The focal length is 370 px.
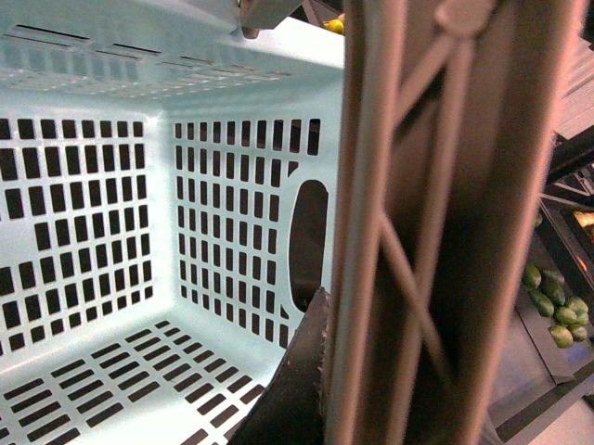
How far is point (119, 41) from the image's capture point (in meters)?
0.133

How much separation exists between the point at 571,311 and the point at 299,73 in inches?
53.10

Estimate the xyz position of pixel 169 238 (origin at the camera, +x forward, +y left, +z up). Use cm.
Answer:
(35.8, 12.3, -1.1)

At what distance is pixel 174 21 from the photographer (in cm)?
11.6

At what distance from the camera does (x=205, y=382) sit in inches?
11.58

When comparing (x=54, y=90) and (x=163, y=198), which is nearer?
(x=54, y=90)

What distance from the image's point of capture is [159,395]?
0.914ft

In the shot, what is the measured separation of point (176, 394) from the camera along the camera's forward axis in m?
0.281

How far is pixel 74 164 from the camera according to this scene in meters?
0.282

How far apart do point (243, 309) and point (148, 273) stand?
10.4 centimetres

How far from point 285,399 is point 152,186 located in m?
0.303

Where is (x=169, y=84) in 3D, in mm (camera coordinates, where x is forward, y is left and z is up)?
(243, 84, 94)

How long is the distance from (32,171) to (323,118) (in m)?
0.209

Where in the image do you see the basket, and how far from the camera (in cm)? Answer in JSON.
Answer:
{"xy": [251, 102], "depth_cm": 26.1}

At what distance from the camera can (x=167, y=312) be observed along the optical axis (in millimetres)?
365

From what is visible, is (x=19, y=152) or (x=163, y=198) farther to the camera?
(x=163, y=198)

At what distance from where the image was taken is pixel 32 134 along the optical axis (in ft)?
0.840
